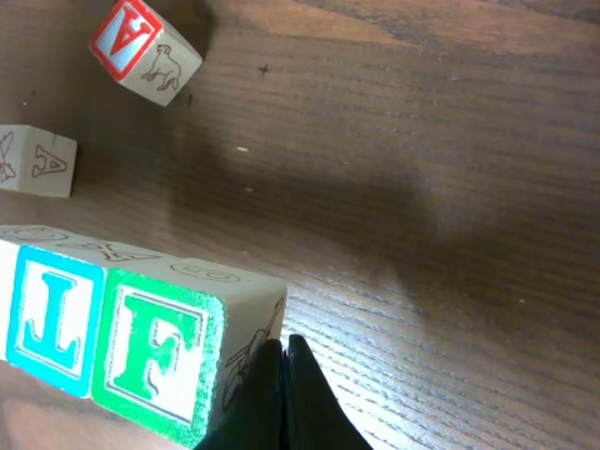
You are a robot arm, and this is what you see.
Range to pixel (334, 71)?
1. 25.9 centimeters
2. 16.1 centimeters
2.
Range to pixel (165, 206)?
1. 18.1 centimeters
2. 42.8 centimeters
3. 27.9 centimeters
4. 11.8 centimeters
1.
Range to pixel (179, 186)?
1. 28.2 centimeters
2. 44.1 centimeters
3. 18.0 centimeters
3.
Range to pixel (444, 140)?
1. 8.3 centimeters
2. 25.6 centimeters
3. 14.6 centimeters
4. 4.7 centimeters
3.
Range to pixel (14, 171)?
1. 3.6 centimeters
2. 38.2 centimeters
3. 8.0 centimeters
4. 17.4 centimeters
4.
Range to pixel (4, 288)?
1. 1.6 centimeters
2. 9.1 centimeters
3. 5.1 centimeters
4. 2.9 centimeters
2.
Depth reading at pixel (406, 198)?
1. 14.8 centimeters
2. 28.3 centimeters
1.
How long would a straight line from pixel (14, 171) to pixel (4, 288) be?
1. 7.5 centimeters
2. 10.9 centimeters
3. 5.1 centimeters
2.
